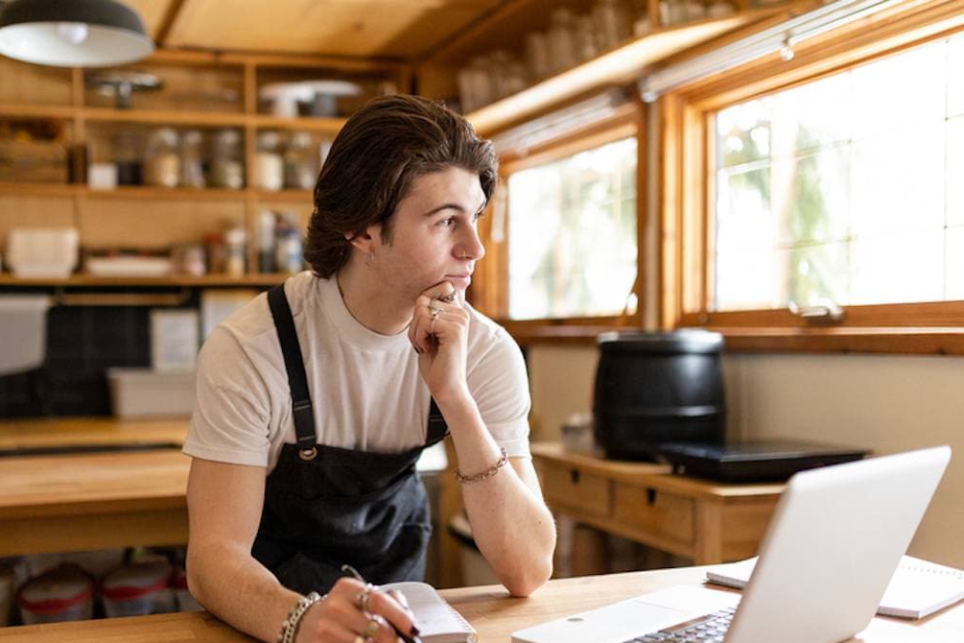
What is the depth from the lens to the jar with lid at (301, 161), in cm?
496.5
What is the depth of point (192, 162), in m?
4.86
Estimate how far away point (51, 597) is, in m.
2.60
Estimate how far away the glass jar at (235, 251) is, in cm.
484.4
